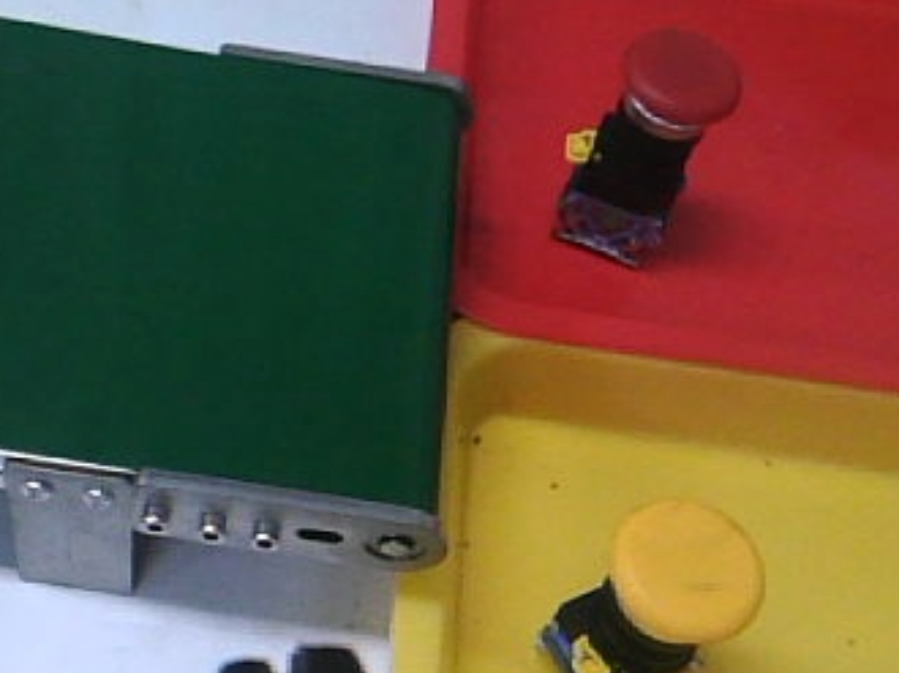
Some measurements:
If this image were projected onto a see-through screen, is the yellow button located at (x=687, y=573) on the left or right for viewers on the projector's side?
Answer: Right
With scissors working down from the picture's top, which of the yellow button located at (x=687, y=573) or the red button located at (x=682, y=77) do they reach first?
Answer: The red button
